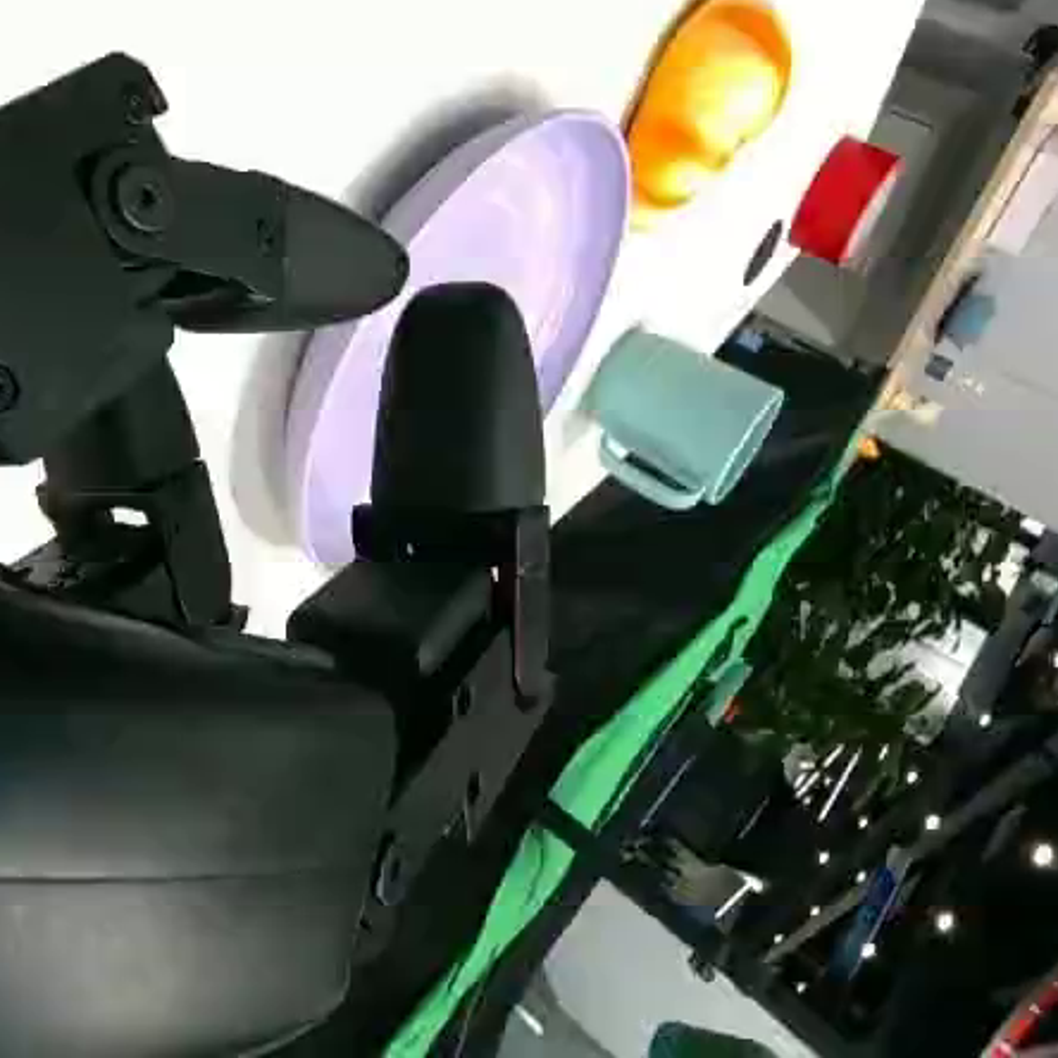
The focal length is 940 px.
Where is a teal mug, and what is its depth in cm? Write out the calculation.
Pixel: (677, 415)
Endpoints: (589, 386), (751, 462)
Size in pixels = sqrt((751 - 589)^2 + (462 - 386)^2) = 179 px
Actual size: about 11.2 cm
Distance = focal length * actual size / size in pixels = 940 * 11.2 / 179 = 58.8 cm
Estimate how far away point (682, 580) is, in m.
1.039
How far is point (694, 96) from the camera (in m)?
0.392
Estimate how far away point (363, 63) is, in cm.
25.1
